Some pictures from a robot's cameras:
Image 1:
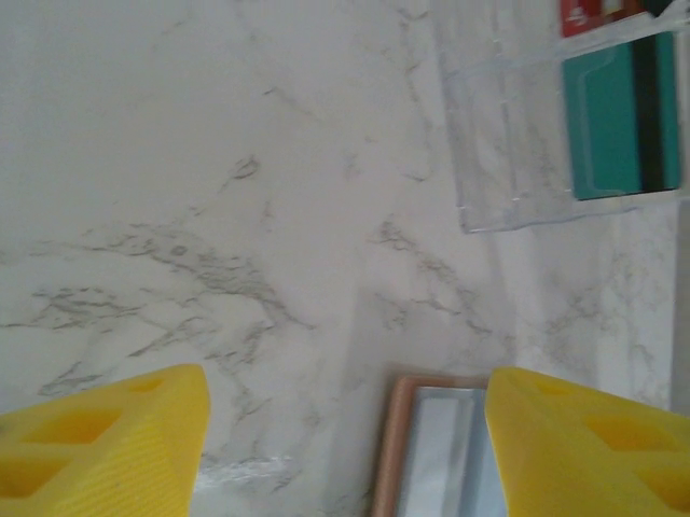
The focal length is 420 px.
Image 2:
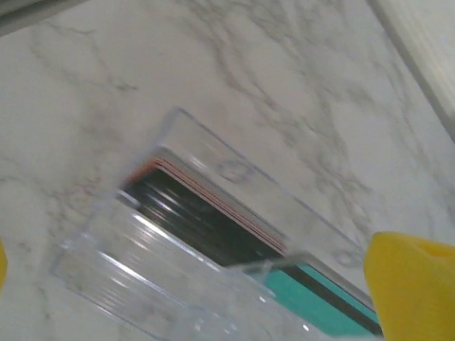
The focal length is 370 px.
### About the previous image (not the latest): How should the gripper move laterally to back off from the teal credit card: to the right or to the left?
left

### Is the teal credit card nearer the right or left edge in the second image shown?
right

